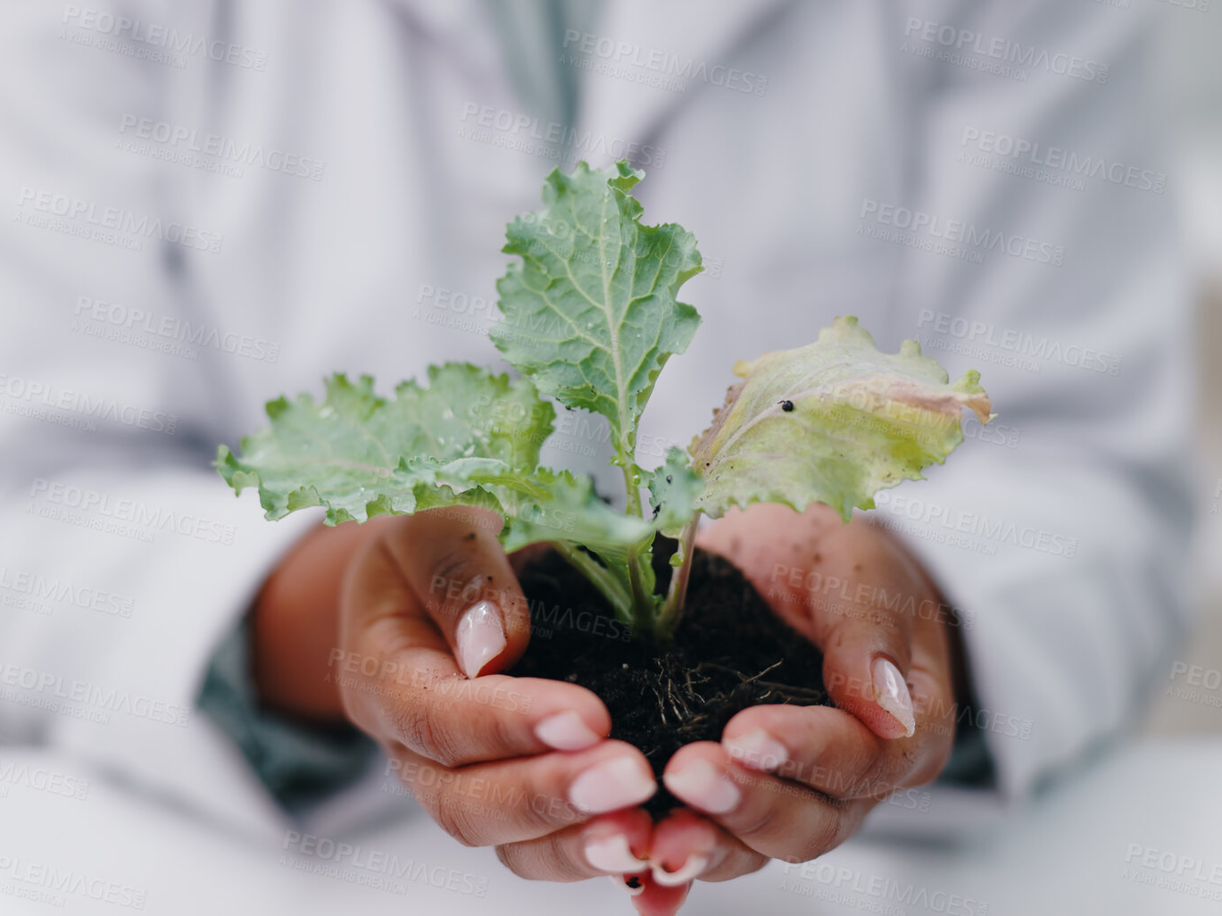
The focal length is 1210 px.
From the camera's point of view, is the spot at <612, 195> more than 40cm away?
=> nope
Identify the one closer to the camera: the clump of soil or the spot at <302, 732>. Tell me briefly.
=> The clump of soil is closest.
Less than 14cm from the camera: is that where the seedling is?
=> nope
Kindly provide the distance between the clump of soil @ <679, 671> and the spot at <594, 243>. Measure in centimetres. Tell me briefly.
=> Around 10.9cm, point to point.
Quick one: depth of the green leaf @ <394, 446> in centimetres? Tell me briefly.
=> I'd estimate 31.5cm.
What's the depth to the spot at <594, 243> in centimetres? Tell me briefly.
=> Approximately 29.8cm.
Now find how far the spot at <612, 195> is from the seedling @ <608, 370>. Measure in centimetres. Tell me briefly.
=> Straight line: 4.3cm.
